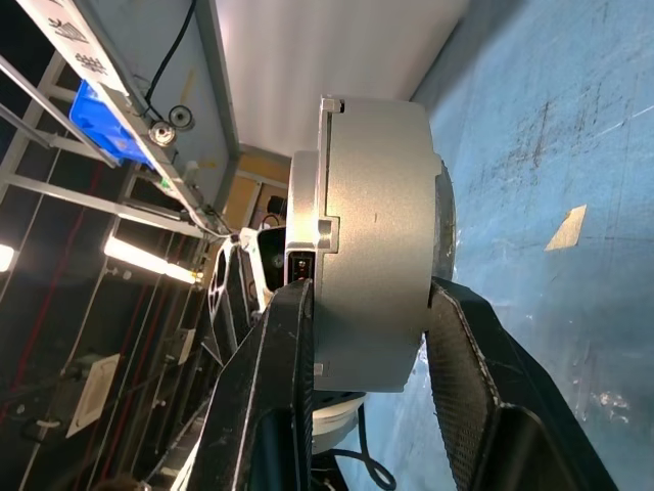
From the camera, how far is the surface at (394, 312)? Tell me briefly.
=> 9.3 centimeters.
How far apart are the surface at (86, 29) and the surface at (338, 385) in real space, point to point? Answer in a sentence.
=> It's about 46.0 centimeters.
I'm checking: the surface at (560, 343) further than 33 centimeters from the camera? Yes or no?
=> no
Work out how far the surface at (394, 312) is from the surface at (560, 343). Tell me briefly.
=> About 17.3 centimeters apart.
